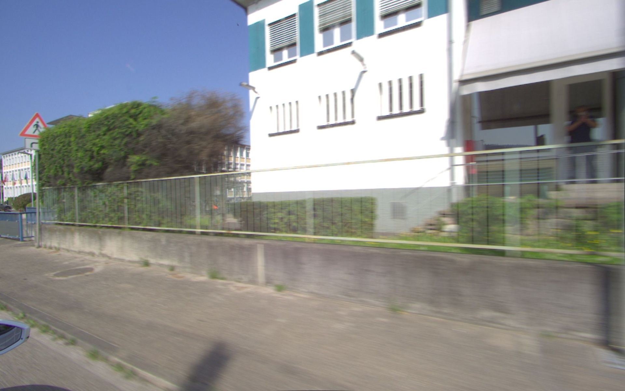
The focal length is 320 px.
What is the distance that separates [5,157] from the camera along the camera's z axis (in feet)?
233

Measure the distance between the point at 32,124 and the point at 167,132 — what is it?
20.6 ft

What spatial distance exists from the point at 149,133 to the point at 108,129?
1.31m

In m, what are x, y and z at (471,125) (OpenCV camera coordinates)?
(4.50, -2.05, 9.04)

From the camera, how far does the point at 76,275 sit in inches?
246

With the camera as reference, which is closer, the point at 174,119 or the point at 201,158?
the point at 201,158

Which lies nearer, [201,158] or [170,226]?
[201,158]

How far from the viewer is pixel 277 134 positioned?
1108 cm

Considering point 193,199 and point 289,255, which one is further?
point 193,199

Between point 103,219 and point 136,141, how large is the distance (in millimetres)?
2562

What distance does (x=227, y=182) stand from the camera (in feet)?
22.4

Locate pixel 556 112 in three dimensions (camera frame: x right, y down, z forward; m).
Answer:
(6.14, -2.14, 8.06)

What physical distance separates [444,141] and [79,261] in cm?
930

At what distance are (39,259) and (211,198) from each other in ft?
16.0

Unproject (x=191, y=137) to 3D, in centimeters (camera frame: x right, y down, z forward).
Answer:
(-230, -116, 605)

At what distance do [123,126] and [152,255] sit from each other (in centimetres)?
271

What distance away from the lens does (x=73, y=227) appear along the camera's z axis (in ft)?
28.5

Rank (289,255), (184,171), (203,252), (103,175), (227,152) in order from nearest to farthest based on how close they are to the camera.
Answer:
(289,255) → (203,252) → (227,152) → (184,171) → (103,175)

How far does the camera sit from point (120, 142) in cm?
706

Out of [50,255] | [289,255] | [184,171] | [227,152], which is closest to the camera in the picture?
[289,255]

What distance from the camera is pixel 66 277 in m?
6.05

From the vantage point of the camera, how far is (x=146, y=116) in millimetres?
6656

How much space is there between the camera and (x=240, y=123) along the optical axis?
20.7 ft
